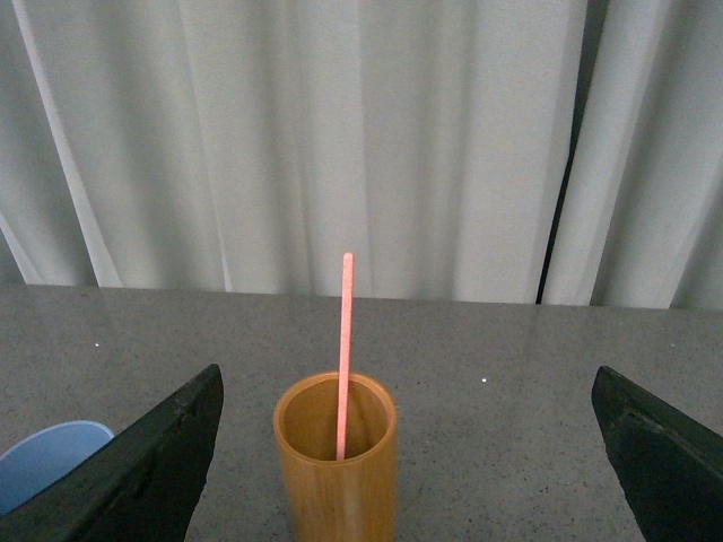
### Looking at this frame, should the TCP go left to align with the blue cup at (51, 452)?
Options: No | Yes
Yes

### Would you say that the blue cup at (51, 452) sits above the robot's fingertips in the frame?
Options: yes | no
no

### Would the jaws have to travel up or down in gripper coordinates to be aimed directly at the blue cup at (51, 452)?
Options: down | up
down

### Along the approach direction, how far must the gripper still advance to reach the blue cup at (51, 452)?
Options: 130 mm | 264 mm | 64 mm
130 mm

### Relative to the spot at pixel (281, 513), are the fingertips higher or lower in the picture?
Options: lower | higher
higher

